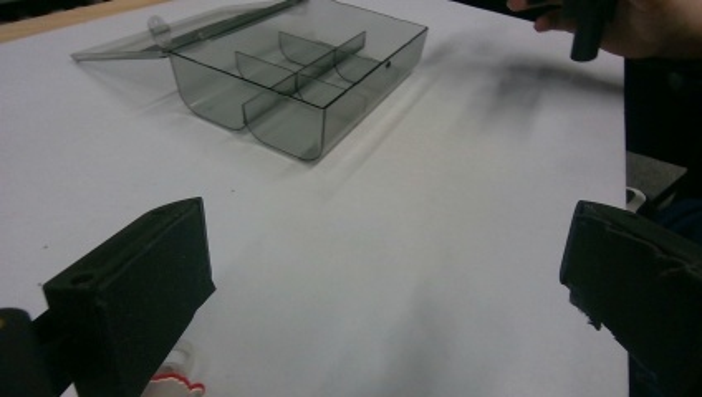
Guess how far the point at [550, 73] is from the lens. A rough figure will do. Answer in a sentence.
It's about 394 millimetres away.

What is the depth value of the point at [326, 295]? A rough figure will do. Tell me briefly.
170 millimetres, roughly.

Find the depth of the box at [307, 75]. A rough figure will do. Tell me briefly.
Roughly 285 millimetres from the viewpoint.

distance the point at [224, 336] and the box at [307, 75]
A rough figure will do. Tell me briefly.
Estimated: 207 millimetres.

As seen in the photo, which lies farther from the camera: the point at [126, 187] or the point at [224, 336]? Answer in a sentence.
The point at [126, 187] is the farther one.

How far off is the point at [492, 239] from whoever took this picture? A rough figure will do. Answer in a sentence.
It's about 208 millimetres away.

